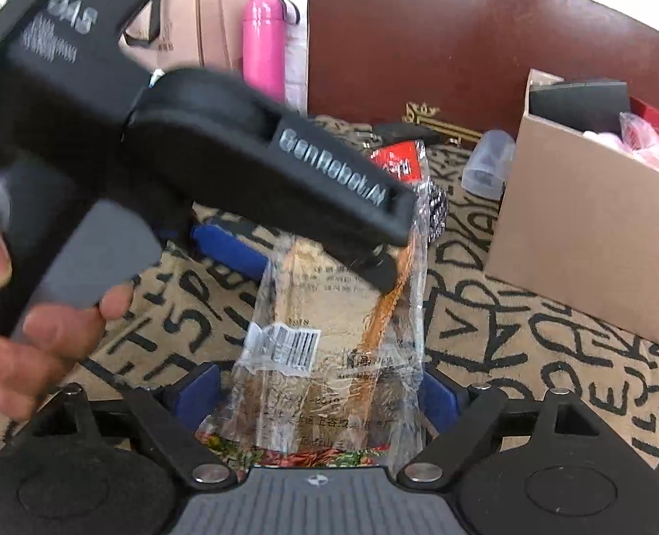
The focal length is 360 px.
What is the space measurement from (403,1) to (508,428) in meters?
0.462

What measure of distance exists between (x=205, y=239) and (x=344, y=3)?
401 mm

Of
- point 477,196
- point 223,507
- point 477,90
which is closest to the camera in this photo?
point 223,507

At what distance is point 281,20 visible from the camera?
1.428 ft

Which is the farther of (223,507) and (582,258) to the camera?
(582,258)

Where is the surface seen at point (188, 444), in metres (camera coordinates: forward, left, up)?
(0.062, 0.028, -0.035)

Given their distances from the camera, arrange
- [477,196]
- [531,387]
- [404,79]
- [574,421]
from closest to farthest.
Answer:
[574,421]
[531,387]
[477,196]
[404,79]

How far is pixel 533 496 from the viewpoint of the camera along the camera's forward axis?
43 mm

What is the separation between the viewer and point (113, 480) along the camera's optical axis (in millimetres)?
46

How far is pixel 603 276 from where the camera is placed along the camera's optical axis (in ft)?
0.552

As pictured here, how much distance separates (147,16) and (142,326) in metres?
0.519

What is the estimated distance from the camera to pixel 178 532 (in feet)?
0.126

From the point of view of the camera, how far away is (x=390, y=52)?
0.401 m

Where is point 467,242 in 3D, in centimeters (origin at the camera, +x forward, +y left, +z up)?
(26.0, -10.4, 1.9)

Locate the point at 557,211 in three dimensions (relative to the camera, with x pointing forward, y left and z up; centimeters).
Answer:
(16.6, -12.3, 3.1)

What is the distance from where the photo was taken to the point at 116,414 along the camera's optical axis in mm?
71

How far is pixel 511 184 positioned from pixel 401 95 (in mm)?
312

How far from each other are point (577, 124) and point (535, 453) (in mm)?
298

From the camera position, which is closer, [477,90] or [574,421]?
[574,421]

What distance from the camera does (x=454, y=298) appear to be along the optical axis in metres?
0.214

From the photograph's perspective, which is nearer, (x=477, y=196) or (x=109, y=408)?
(x=109, y=408)

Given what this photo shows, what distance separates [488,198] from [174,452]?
0.327 metres

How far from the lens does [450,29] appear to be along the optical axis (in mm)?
347
